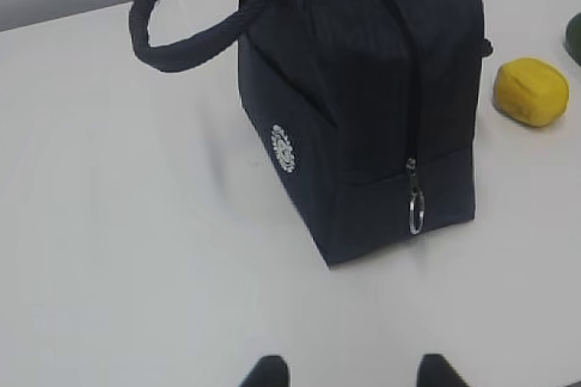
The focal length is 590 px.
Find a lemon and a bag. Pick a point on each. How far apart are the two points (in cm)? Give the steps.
Lemon: at (531, 91), depth ≈ 51.1 cm
Bag: at (364, 108), depth ≈ 35.2 cm
Offset in the image plane ≈ 15.9 cm
Depth offset = 51.1 − 35.2 = 15.9 cm
Distance = √(offset in the image plane² + depth offset²) = √(15.9² + 15.9²) = 22.5 cm
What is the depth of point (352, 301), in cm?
43.6
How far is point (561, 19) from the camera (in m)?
0.611
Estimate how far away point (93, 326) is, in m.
0.438
